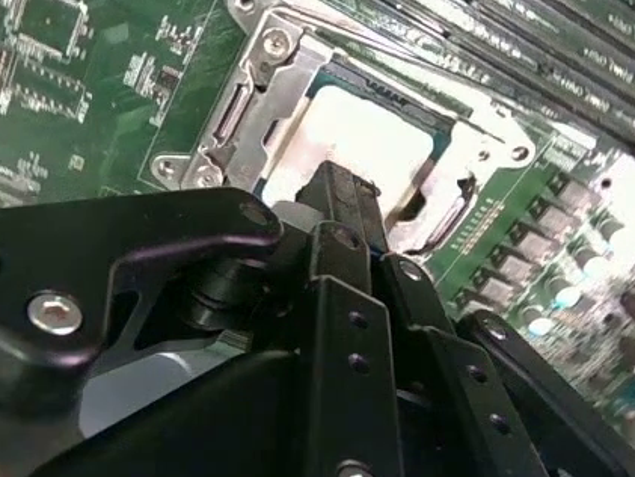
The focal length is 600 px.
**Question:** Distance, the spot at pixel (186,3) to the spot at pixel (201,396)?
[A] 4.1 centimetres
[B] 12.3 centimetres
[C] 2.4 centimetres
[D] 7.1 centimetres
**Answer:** B

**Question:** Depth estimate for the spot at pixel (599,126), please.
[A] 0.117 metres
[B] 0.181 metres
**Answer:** B

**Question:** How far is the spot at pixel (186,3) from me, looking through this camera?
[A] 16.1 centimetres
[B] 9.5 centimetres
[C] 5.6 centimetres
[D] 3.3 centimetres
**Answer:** A

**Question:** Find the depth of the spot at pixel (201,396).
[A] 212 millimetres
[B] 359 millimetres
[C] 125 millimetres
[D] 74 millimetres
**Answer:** D

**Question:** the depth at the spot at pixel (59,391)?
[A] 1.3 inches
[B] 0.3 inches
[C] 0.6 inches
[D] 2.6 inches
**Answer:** D

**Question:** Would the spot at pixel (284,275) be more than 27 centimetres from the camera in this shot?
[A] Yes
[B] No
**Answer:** B

